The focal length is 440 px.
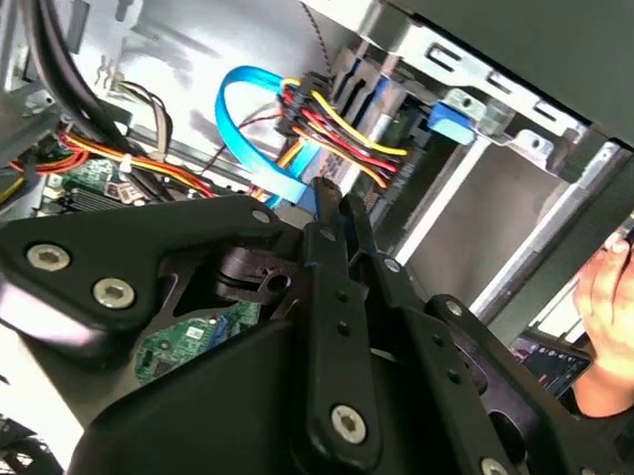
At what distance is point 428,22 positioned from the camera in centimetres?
13.9

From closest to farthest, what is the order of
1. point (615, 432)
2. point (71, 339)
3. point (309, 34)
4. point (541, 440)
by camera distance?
point (71, 339) → point (541, 440) → point (309, 34) → point (615, 432)

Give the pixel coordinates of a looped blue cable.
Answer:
[225,117]

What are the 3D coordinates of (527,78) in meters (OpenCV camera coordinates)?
(0.071, -0.053, 0.149)

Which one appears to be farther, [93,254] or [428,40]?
[428,40]

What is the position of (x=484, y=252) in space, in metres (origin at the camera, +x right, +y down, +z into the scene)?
(0.091, 0.008, 0.242)

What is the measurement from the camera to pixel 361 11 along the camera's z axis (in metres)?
0.14

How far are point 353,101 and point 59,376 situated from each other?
19.5 centimetres

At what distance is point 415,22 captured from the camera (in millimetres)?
140

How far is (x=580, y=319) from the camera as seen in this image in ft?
1.52

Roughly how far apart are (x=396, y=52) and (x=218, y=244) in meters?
0.09

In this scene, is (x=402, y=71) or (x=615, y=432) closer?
(x=402, y=71)

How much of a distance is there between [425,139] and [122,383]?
0.474 feet

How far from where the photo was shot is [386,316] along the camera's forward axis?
108 millimetres

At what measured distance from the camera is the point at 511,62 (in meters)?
0.14

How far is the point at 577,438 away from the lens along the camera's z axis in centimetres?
8.9

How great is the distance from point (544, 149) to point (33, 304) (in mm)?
181

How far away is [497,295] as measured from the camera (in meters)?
0.20
